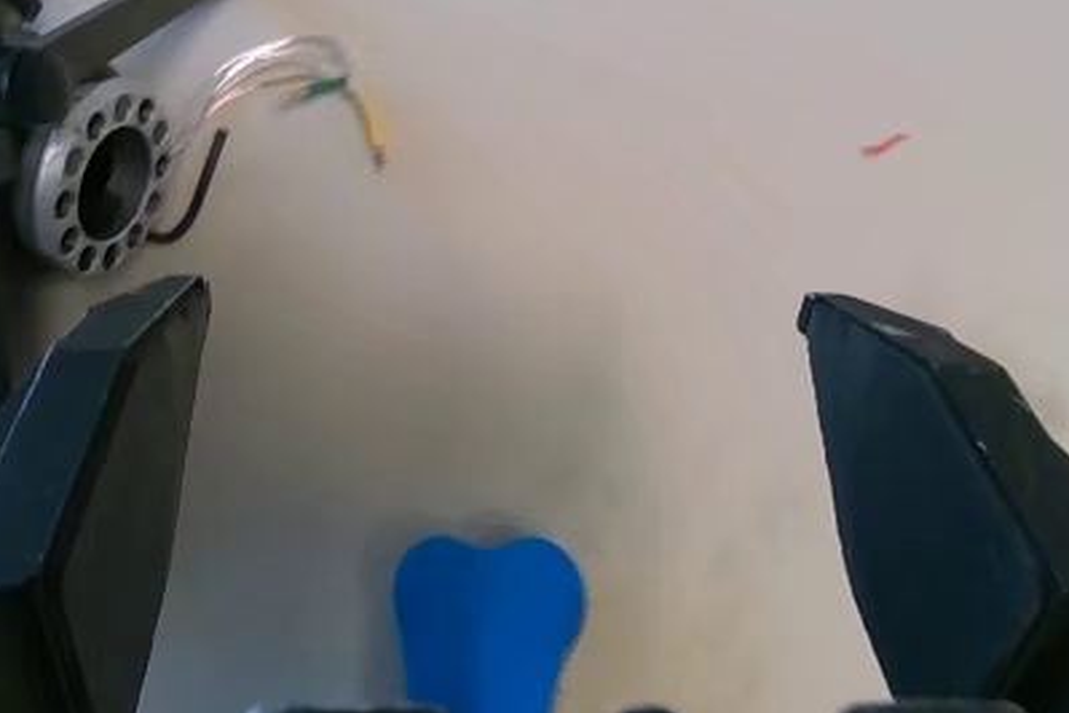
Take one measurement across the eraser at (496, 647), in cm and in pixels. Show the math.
Actual size ≈ 2.8 cm
Opposite edges: (400, 647), (572, 647)
Apparent size = 572 - 400 = 172 px
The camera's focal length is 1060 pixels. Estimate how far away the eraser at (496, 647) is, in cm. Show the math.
Depth = focal length * actual size / apparent size = 1060 * 2.8 / 172 = 17.3 cm
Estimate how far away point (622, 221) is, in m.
0.204
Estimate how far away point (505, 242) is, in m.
0.207
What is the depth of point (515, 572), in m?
0.175
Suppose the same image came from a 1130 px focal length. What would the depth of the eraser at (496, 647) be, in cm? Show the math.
Depth = focal length * actual size / apparent size = 1130 * 2.8 / 172 = 18.4 cm
